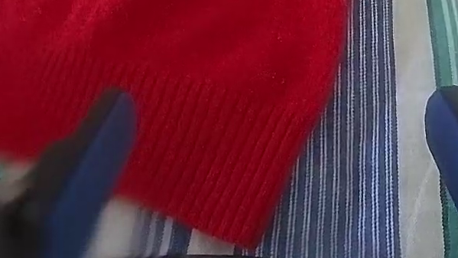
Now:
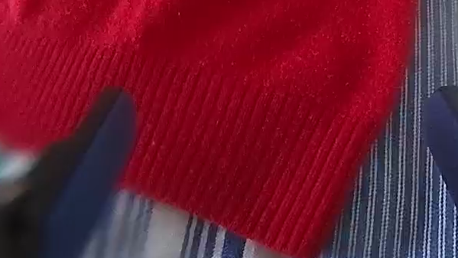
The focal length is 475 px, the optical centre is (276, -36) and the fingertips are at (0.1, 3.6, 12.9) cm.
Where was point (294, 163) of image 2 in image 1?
[235, 155]
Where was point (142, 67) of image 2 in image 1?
[93, 69]
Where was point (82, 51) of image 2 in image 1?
[38, 56]
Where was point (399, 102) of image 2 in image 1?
[332, 98]
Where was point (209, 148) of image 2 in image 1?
[155, 142]
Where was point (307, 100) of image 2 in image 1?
[246, 96]
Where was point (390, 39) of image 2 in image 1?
[323, 40]
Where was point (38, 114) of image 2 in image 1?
out of view
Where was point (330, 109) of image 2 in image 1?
[268, 104]
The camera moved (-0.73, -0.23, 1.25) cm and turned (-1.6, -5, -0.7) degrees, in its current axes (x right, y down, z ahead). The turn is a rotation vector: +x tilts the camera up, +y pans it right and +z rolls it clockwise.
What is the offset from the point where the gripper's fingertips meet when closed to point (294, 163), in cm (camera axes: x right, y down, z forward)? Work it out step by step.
In image 1: (235, 155)
Lens distortion: noticeable, but triangulation still works here
Corrected for the turn = (235, 155) rotated by (1.6, 5, 0.7) degrees = (275, 139)
Shift in y = 139 - 163 = -24 px
Pixels from centre = 139 - (-36) = 175 px
Depth = (focal length * move down - pixels from centre * move ahead) / shift = (475 * (-0.23) - 175 * 1.25) / (-24) = (-109.25 - 218.75) / (-24) = -328 / (-24) = 13.7 cm
Right of the camera ≈ 0.6 cm
Down from the camera ≈ 6.1 cm
Offset = (right, down, depth) - fingertips = (0.6, 6.1, 13.7) - (0.1, 3.6, 12.9) = (0.5, 2.5, 0.8) cm
Between the fingers? no
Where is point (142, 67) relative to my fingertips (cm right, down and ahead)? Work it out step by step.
In image 1: (93, 69)
Lens distortion: too large to triangulate
Depth by eye ≈ 16.4 cm
Right of the camera ≈ -4.8 cm
Down from the camera ≈ 3.7 cm
Offset = (right, down, depth) - fingertips = (-4.8, 3.7, 16.4) - (0.1, 3.6, 12.9) = (-4.9, 0.1, 3.5) cm
Between the fingers? no
